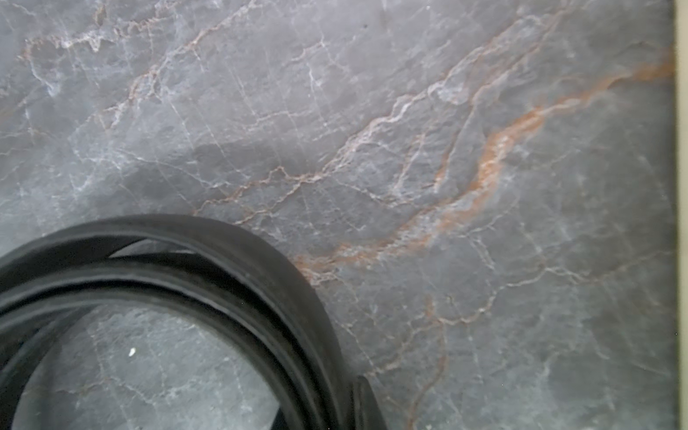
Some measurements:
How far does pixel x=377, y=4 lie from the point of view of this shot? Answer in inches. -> Approx. 4.2 in
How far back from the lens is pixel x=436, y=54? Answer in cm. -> Approx. 10.1 cm
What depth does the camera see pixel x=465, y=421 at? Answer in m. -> Approx. 0.100 m
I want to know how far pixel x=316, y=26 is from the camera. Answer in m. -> Approx. 0.114 m
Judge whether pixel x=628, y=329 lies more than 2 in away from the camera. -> Yes
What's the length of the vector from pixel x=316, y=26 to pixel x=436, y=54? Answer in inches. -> Approx. 1.8 in
